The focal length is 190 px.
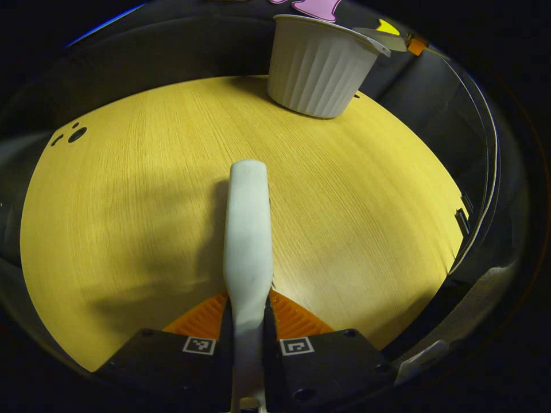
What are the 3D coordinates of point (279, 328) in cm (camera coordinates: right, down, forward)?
(0.5, 7.5, 7.9)

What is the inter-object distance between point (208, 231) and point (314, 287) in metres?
0.127

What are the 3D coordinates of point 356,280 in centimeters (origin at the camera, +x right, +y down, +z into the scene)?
(9.7, 9.5, 18.3)

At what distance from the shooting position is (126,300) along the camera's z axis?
111mm

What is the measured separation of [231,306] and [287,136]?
27.0 cm

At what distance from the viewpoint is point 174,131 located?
0.223m

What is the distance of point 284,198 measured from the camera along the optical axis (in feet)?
0.695

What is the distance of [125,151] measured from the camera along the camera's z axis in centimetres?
18.3

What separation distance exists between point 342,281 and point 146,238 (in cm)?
21.6

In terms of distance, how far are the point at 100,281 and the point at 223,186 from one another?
19.1 cm

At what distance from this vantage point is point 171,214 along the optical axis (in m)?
0.166

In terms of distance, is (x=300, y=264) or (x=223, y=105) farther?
(x=223, y=105)

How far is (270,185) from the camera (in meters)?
0.216

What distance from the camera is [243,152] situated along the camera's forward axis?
0.766 ft

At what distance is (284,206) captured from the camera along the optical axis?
206 millimetres

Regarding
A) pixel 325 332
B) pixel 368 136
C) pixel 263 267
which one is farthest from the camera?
pixel 368 136

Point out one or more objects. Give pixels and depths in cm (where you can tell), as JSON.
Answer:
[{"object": "bin", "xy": [318, 65]}, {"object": "wooden desktop", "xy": [137, 201], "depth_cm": 15.9}, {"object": "small broom", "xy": [247, 230], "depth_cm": 12.0}]

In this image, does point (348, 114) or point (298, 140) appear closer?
point (298, 140)
